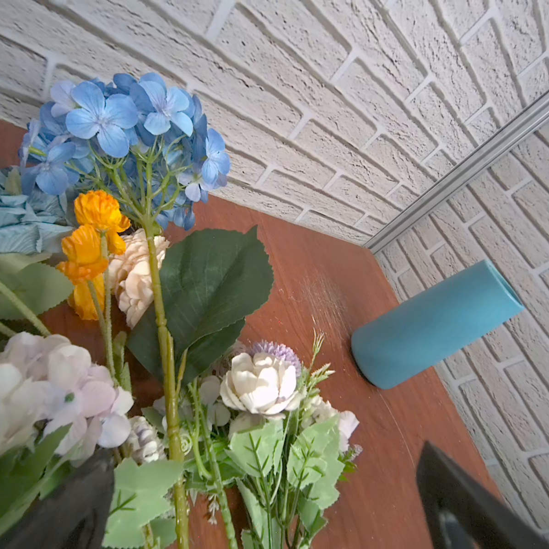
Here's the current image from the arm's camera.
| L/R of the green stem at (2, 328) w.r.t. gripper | left |
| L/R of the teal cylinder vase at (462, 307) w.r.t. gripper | right |
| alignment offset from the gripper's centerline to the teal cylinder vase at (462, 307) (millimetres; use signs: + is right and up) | (249, -107) |
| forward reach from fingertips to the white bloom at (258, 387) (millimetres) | 96 |
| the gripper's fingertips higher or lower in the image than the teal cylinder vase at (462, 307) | lower |
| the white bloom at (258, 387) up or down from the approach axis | down |
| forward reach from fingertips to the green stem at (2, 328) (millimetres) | 89 |
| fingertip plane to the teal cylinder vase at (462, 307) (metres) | 0.27 |
